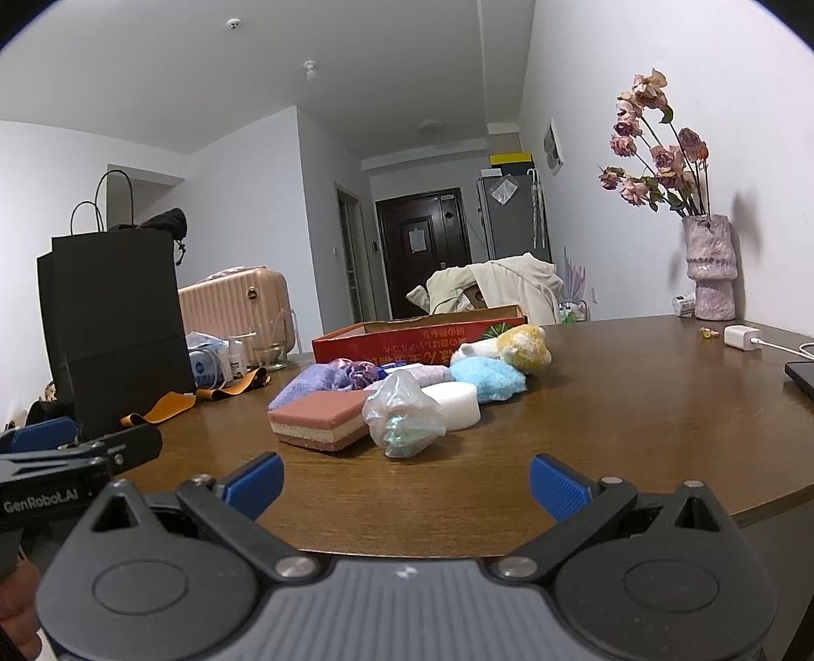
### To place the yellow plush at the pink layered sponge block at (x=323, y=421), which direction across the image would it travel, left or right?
left

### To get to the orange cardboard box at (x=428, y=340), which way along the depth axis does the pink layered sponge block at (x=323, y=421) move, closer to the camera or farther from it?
farther

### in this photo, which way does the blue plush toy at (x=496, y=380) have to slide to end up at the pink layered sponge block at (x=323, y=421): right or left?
left

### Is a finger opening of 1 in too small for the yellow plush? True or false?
true

